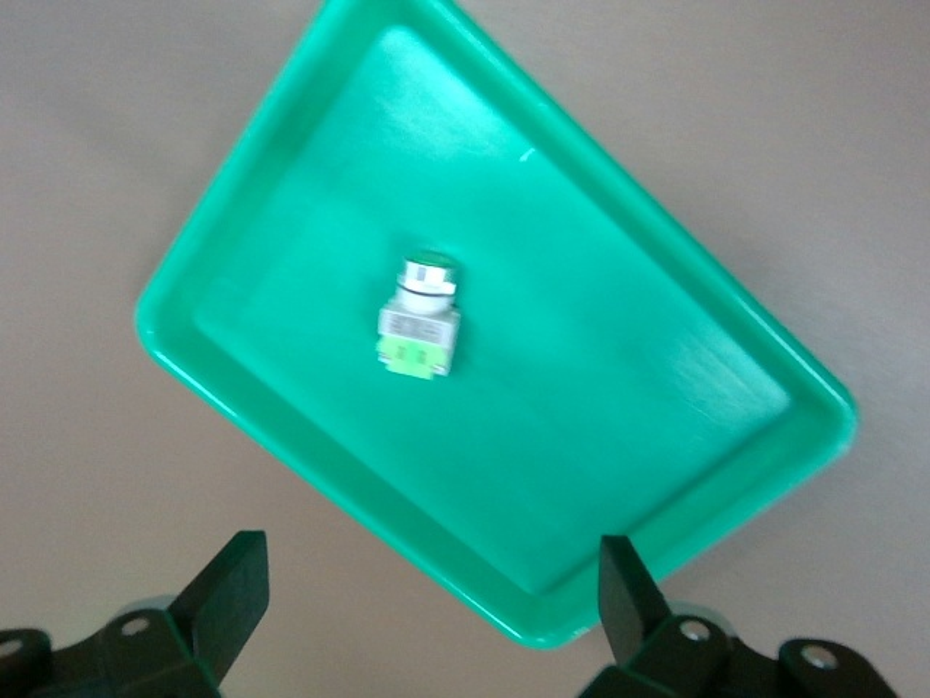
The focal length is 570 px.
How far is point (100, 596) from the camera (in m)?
0.44
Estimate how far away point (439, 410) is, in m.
0.34
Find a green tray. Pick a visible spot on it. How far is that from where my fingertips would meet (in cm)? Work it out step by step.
Where the fingertips would meet: at (434, 568), depth ≈ 16.4 cm
Green tray: at (621, 396), depth ≈ 32.4 cm
Forward = object depth - fingertip depth = 32.4 - 16.4 = 16.0 cm
Right of the fingertips ≈ 9.7 cm
Down from the fingertips ≈ -3.9 cm
Total distance = √(forward² + right² + down²) = √(16.0² + 9.7² + (-3.9)²) = 19.1 cm
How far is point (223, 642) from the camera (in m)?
0.12
